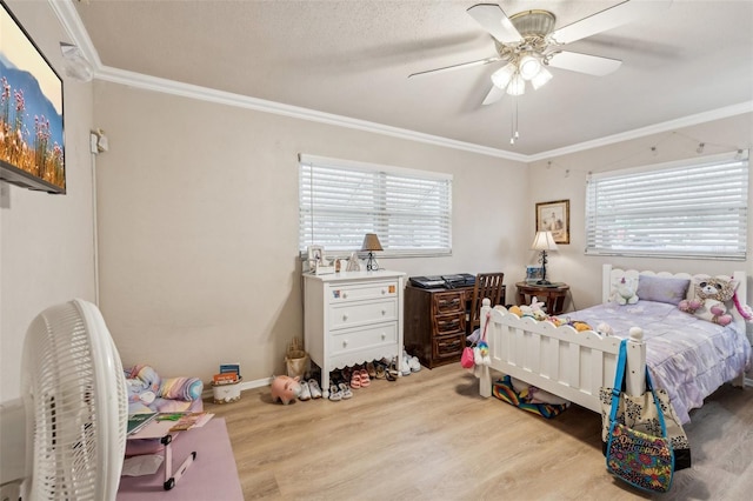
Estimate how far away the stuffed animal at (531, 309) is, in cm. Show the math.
Edges: (508, 308), (545, 308)
Real size ≈ 28.3 cm
Size in pixels = 545 − 508 = 37 px
Focal length ≈ 330 px
Depth = focal length × real size / size in pixels = 330 × 28.3 / 37 = 252.4 cm
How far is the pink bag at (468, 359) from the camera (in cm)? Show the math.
Edges: (467, 346), (467, 369)
Real size ≈ 18.2 cm
Size in pixels = 369 − 346 = 23 px
Depth = focal length × real size / size in pixels = 330 × 18.2 / 23 = 261.1 cm
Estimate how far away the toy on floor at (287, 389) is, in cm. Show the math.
Edges: (270, 388), (301, 388)
Real size ≈ 23.8 cm
Size in pixels = 301 − 270 = 31 px
Depth = focal length × real size / size in pixels = 330 × 23.8 / 31 = 253.4 cm
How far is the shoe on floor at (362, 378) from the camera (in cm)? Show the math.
Edges: (350, 380), (370, 380)
Real size ≈ 17.6 cm
Size in pixels = 370 − 350 = 20 px
Depth = focal length × real size / size in pixels = 330 × 17.6 / 20 = 290.4 cm
